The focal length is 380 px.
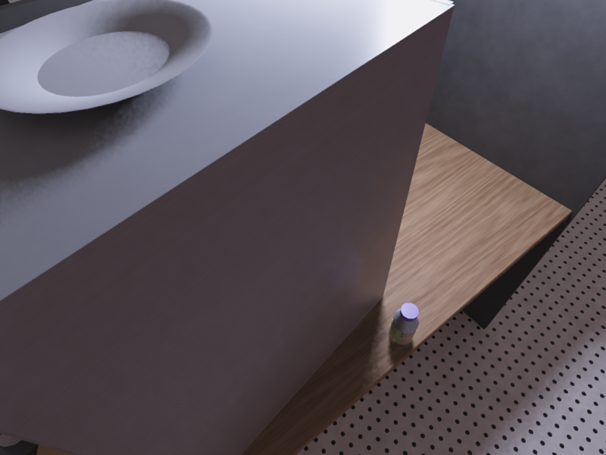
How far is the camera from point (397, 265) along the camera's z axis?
0.844m

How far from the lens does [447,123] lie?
1091 millimetres

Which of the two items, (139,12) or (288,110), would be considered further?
(139,12)

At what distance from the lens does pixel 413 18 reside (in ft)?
1.113

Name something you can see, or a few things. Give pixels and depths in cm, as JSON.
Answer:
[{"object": "plate", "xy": [98, 54], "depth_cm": 31.8}, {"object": "bottle", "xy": [404, 325], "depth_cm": 66.4}]

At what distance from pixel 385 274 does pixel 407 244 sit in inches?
7.73

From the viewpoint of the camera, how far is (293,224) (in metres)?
0.347

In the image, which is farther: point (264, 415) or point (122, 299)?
point (264, 415)

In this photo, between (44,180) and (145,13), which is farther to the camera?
(145,13)

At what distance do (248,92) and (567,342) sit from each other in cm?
160.6

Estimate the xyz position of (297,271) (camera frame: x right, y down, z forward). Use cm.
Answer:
(-0.6, 4.7, 40.7)

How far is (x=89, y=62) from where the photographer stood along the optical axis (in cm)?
30.9

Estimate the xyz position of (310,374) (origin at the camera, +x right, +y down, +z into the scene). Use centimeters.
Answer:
(1.3, 27.0, 69.0)

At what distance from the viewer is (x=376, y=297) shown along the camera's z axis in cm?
75.9

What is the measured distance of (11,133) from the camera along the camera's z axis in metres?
0.260

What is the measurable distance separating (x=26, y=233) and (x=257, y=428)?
0.533 meters

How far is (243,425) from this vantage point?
0.555 meters

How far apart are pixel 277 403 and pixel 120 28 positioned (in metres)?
0.565
